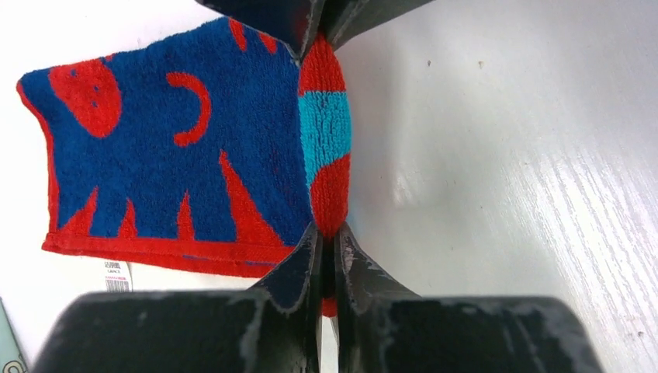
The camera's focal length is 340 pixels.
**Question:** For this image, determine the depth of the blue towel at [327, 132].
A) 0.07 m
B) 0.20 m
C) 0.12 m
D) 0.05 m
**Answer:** C

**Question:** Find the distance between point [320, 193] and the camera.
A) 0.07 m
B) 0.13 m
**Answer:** B

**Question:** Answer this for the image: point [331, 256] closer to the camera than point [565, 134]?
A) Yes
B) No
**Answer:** A

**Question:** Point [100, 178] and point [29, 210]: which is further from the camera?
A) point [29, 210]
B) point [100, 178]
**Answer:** A

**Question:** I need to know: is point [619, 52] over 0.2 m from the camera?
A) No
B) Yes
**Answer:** A

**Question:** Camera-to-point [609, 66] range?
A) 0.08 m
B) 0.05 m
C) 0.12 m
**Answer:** C

